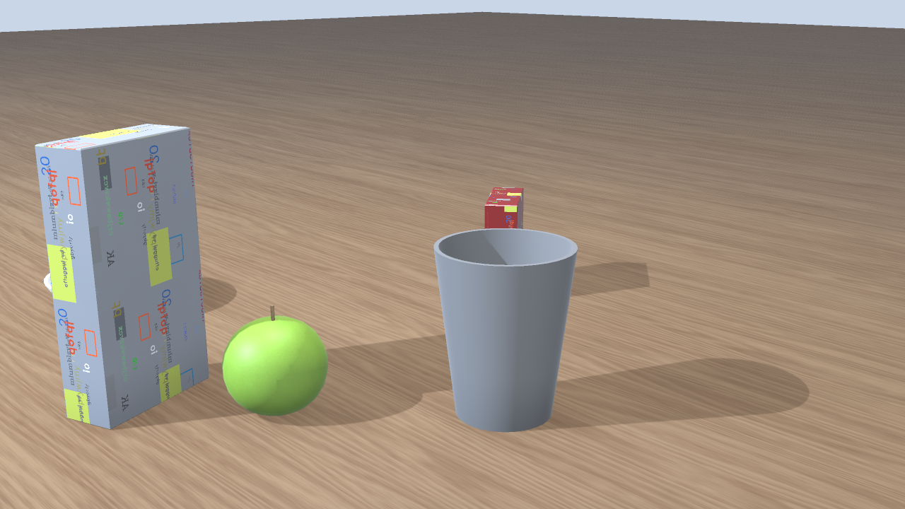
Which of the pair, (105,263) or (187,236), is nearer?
(105,263)

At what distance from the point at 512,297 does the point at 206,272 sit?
0.47 metres

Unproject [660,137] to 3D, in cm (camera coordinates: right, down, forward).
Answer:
(36.0, -20.3, 174.5)

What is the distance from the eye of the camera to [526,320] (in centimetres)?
60.8

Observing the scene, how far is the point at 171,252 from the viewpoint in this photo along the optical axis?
671 mm

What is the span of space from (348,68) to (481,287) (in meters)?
2.46

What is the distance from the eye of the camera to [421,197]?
1292 mm

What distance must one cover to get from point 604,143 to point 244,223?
0.74 metres

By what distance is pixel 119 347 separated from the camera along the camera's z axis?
63.9 centimetres

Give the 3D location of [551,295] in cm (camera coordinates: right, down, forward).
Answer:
(6.0, 2.5, 61.0)

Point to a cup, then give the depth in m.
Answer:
(505,322), 0.607 m

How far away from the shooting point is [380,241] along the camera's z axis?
42.69 inches

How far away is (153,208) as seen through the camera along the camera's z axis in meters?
0.65

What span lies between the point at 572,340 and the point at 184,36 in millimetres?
4028

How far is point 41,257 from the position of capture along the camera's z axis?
102.8cm

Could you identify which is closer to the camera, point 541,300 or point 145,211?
point 541,300

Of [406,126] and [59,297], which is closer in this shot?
[59,297]

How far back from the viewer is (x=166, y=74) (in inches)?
111.46
